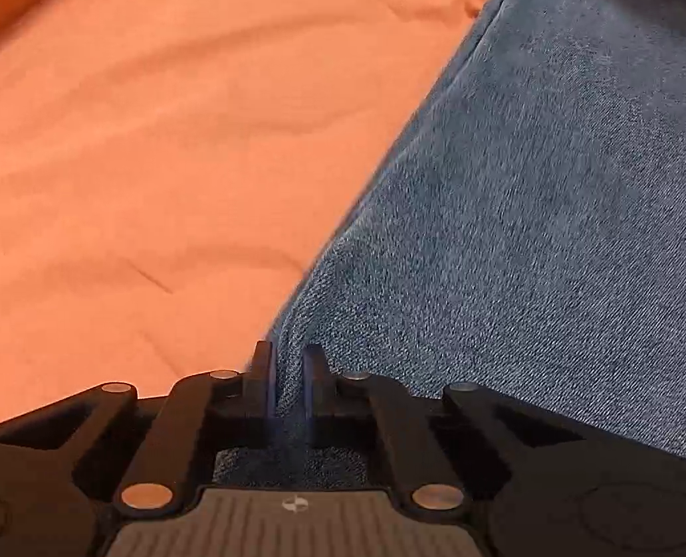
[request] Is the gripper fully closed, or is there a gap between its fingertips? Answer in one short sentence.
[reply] There is a small gap between its fingertips.
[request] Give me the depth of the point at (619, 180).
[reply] 160 mm.
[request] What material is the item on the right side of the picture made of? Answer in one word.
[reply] Denim
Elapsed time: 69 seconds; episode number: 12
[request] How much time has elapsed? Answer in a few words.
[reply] 69 seconds
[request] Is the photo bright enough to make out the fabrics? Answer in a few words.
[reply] Yes, bright enough
